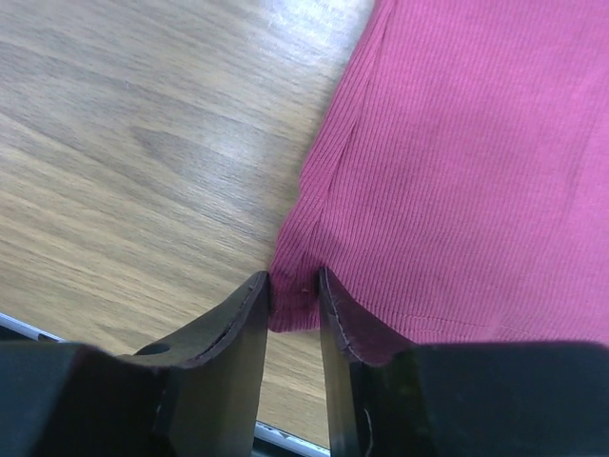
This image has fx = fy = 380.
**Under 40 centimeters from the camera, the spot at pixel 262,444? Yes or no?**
yes

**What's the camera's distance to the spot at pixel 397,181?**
roughly 13.5 centimeters

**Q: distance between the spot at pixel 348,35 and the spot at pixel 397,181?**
roughly 5.1 centimeters

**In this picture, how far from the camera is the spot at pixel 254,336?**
roughly 10.2 centimeters

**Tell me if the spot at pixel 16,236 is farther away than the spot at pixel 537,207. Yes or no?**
yes

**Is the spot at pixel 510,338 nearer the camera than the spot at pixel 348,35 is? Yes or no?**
no

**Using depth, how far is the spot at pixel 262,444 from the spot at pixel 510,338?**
roughly 13.3 centimeters

